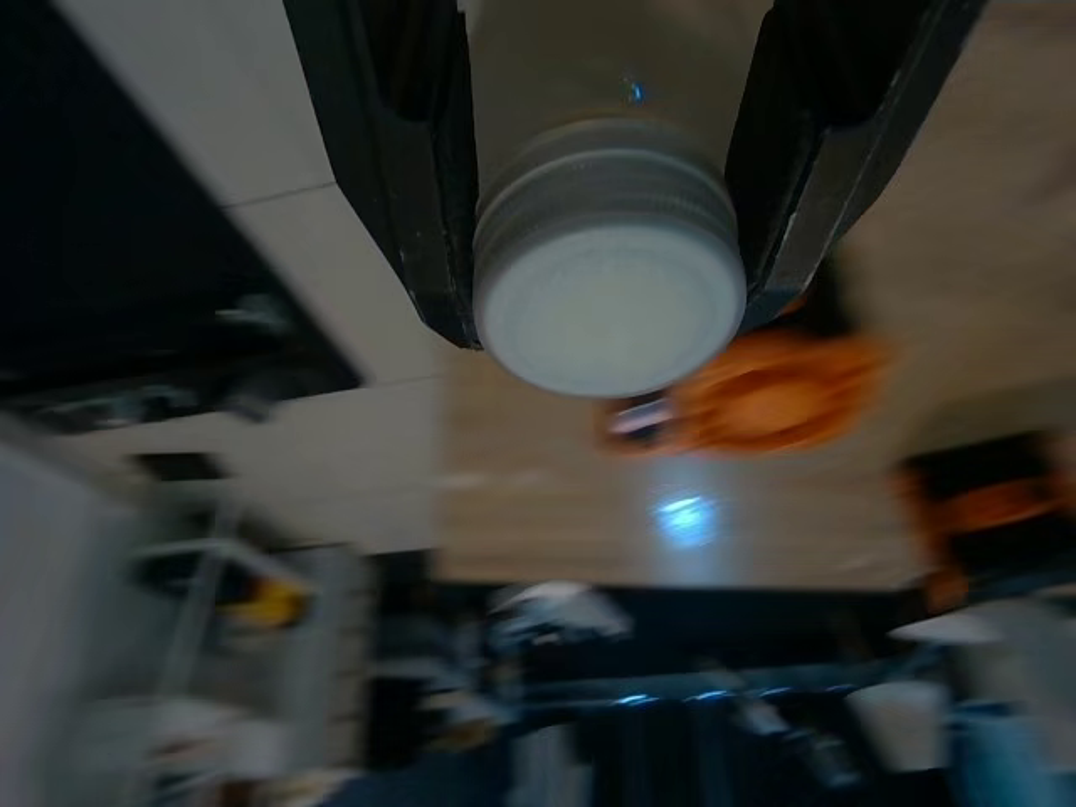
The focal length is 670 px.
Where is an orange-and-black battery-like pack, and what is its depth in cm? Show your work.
Pixel: (992, 508)
Endpoints: (975, 445), (1006, 596)
Size in the image = √((1006 - 975)² + (596 - 445)²) = 154 px
Actual size ≈ 8.3 cm
Depth = focal length × actual size / size in the image = 670 × 8.3 / 154 = 36.1 cm
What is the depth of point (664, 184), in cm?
7.3
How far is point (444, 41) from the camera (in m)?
0.065
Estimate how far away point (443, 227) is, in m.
0.074
